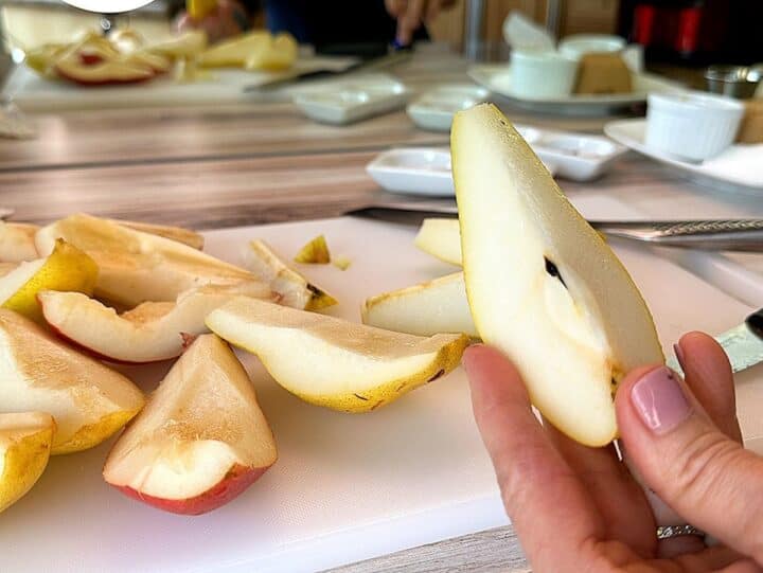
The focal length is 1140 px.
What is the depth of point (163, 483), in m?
0.568
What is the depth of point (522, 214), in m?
0.590
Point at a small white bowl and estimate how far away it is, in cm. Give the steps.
Location: (692, 124)
Endpoints: (646, 125), (739, 123)
Size in the image = sqrt((739 - 646)**2 + (125 - 123)**2) = 93 px
True size ~ 7.7 cm
Depth = focal length * true size / size in the image = 1140 * 7.7 / 93 = 94.4 cm
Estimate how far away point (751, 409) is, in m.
0.650
